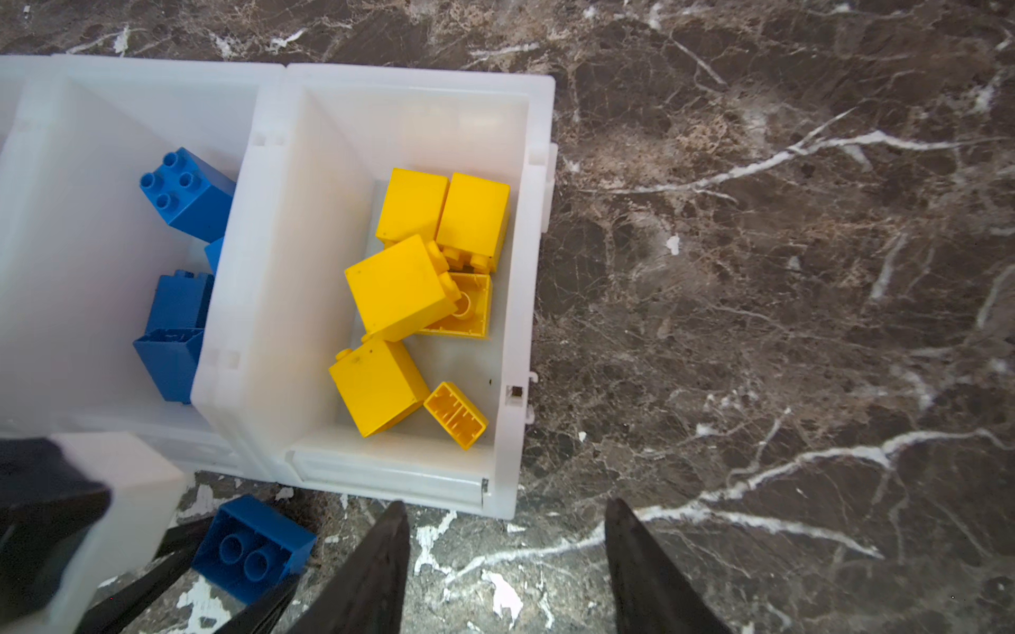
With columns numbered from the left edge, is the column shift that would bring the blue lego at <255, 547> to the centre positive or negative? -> positive
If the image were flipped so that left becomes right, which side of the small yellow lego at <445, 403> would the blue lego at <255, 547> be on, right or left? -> right
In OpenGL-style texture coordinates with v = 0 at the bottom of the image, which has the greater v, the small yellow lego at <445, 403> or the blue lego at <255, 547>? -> the small yellow lego
